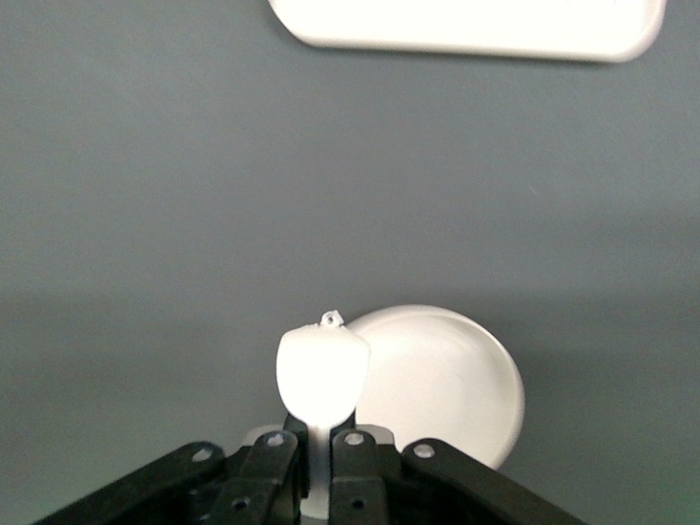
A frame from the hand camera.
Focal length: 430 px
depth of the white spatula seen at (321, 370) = 0.132 meters
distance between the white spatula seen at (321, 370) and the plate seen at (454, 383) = 0.302 meters
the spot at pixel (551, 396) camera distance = 0.416 meters
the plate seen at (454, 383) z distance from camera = 0.404 meters
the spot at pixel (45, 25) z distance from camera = 0.326 meters
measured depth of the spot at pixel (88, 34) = 0.329 meters
